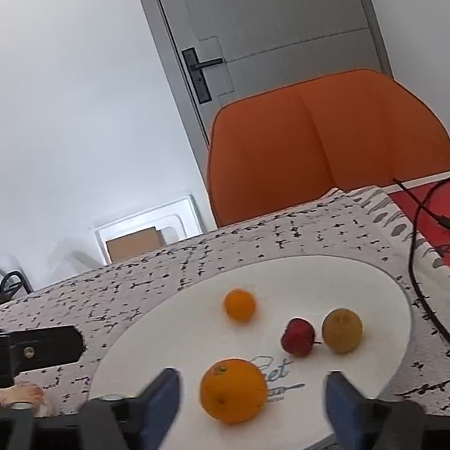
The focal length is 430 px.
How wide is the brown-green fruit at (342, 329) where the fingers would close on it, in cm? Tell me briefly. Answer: It measures about 2.8 cm.
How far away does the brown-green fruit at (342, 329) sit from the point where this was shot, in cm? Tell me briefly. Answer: Around 25.6 cm.
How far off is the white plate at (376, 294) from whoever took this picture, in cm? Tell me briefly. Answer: Somewhere near 26.9 cm.
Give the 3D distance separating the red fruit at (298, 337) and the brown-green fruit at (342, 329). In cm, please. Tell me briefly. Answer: Roughly 3.0 cm.
